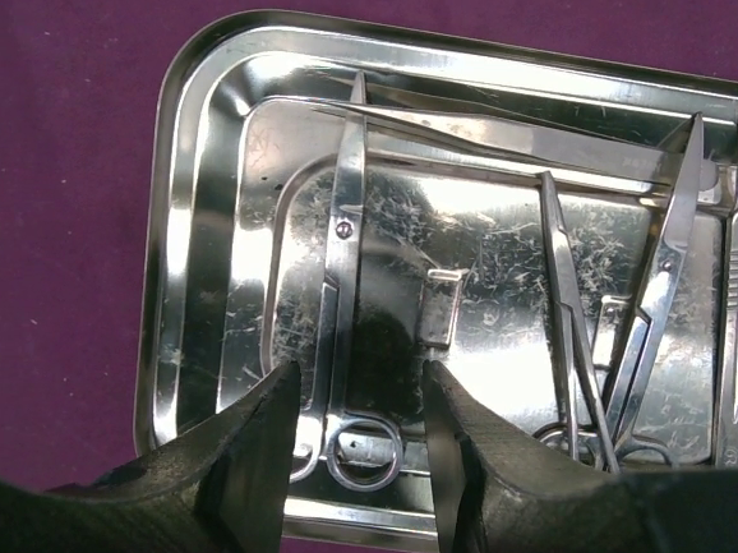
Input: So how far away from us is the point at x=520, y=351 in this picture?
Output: That's 163 mm.
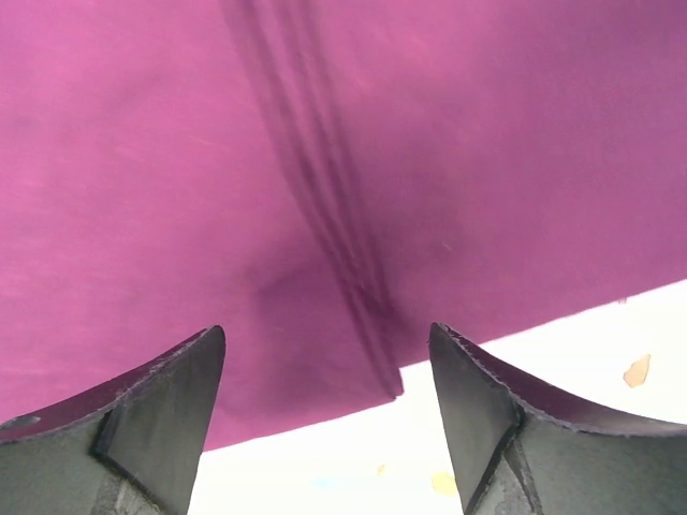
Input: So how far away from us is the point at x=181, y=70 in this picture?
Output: That's 155 mm.
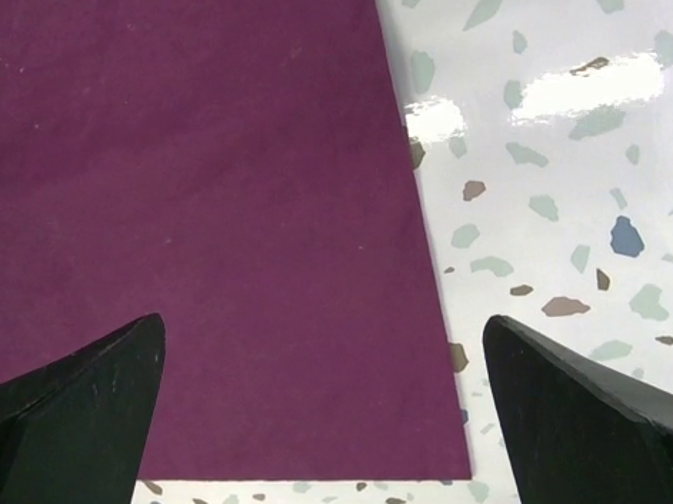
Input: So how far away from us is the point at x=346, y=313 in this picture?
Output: That's 294 mm.
